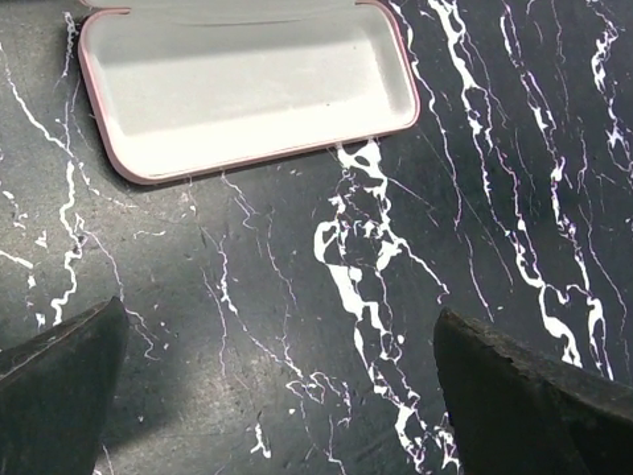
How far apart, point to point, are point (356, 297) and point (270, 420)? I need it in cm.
7.3 cm.
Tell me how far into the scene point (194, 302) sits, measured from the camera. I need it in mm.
215 mm.
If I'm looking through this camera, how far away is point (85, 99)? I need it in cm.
20.2 cm.
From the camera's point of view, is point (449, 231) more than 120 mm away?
Yep.
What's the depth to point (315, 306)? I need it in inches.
9.7 in.
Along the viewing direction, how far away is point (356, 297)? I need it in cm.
25.9 cm.
